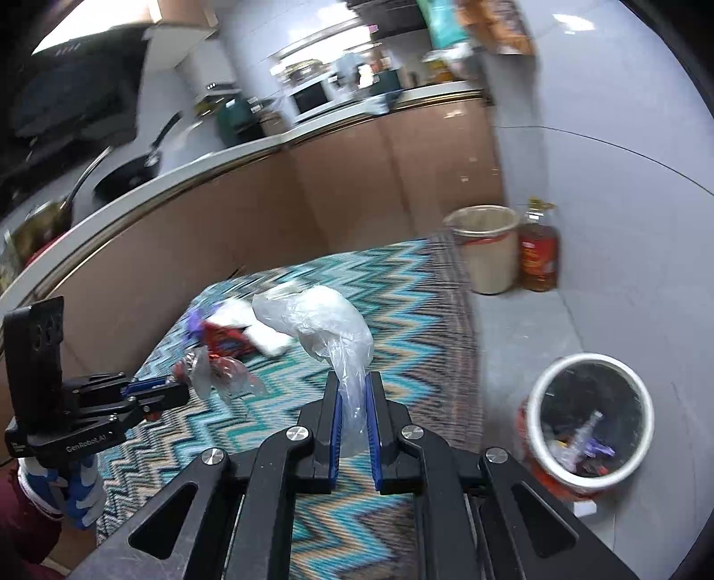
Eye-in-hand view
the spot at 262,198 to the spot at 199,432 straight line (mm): 911
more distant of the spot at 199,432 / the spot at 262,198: spot at 262,198
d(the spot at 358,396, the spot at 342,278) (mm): 330
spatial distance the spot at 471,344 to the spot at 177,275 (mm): 701
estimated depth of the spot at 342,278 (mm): 429
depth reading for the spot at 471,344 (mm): 243
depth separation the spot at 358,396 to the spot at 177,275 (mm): 509
